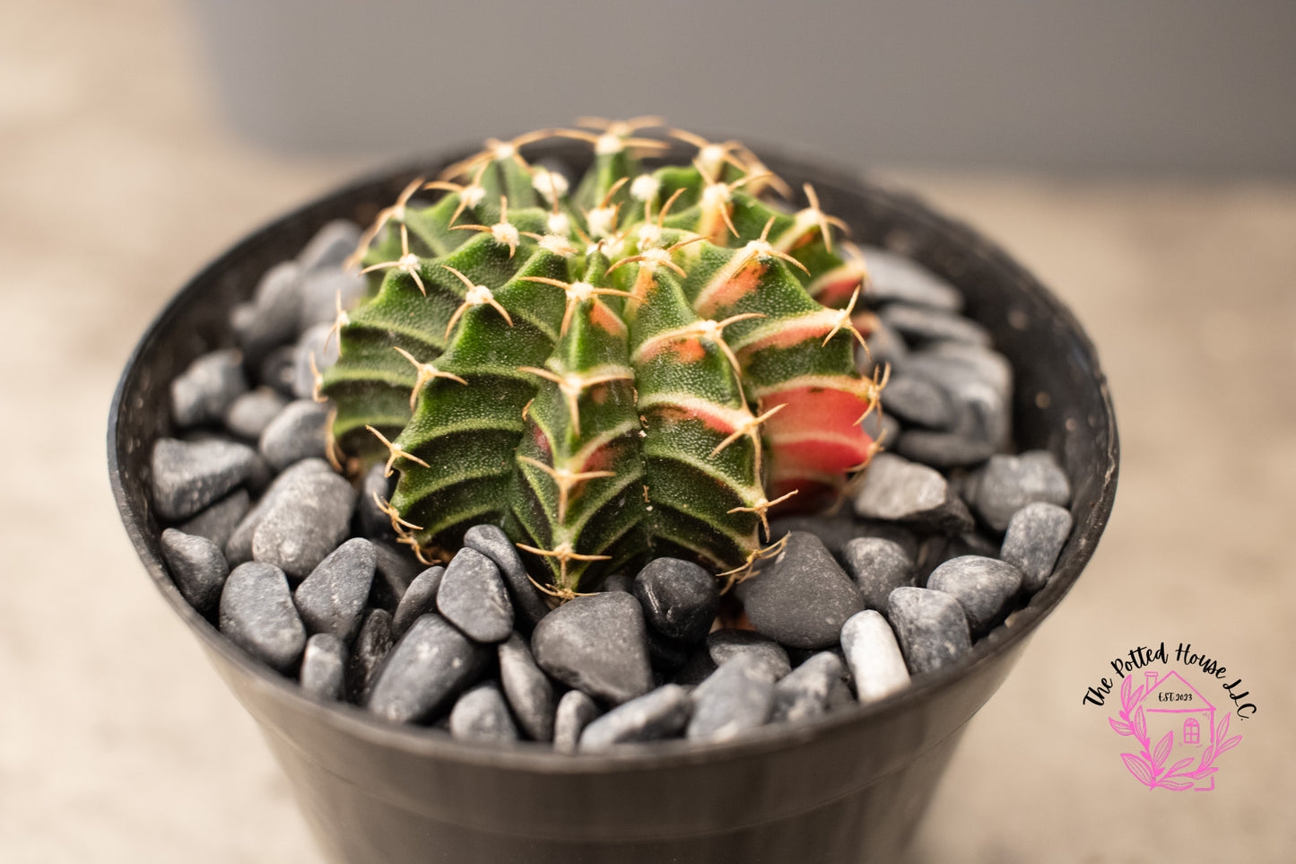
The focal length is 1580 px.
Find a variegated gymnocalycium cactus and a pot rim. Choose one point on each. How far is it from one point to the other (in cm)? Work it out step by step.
Variegated gymnocalycium cactus: pixel (604, 355), depth ≈ 15.4 cm
Pot rim: pixel (658, 749), depth ≈ 13.6 cm
Gap in the image plane ≈ 3.5 cm
Depth gap = 15.4 − 13.6 = 1.8 cm
Total distance = √(gap in the image plane² + depth gap²) = √(3.5² + 1.8²) = 3.9 cm
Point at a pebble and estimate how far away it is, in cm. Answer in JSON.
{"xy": [800, 594], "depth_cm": 16.4}
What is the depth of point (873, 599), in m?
0.167
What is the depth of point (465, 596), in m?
0.156
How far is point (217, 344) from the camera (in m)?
0.201
